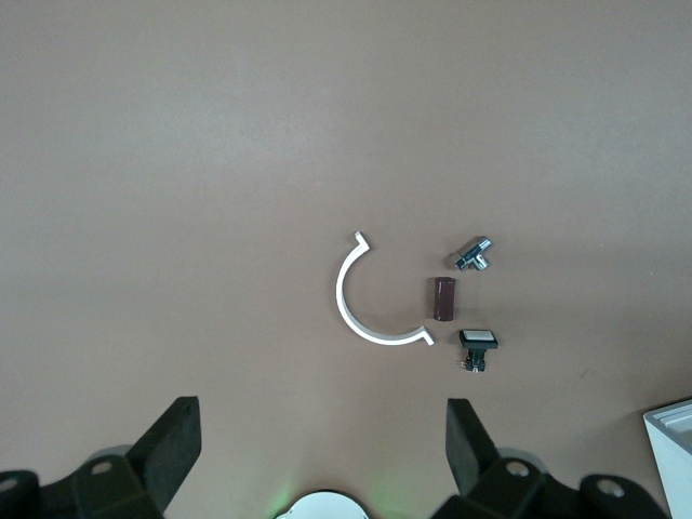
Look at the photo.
The range from the camera to point (511,220) is 603 mm.
From the lens, point (162,494) is about 125 mm away.
Point (74,176) and point (610,23) sit about 786 mm from each other.
As far as I can tell, point (74,176) is 627 mm from the camera.
distance from point (156,397) to point (162,494) is roughly 644 mm
The camera is separated from point (225,391) by 683 mm.
The estimated depth of point (156,397) from the camera is 692 mm.
In the comparison between point (114,289) and point (610,23), the closer to the camera is point (610,23).
